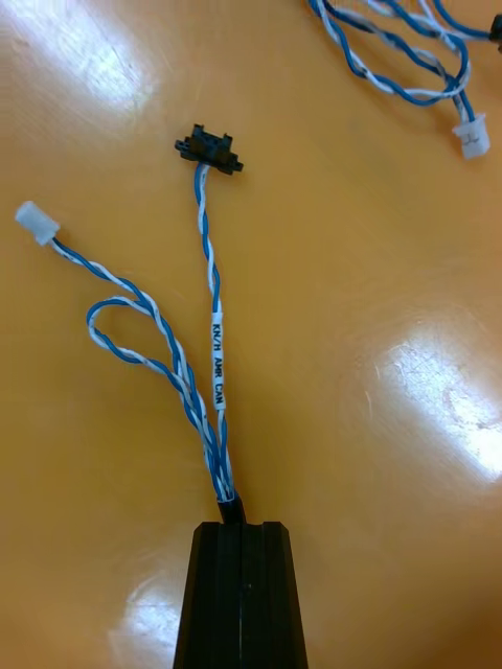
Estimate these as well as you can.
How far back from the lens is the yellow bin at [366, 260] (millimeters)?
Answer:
I'd say 102 millimetres.
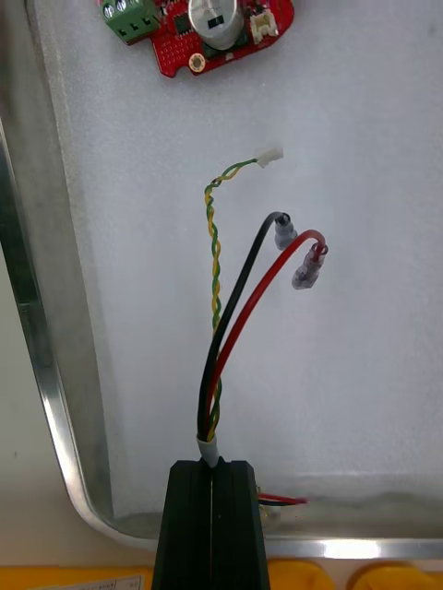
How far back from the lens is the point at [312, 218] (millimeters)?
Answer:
I'd say 154 millimetres.
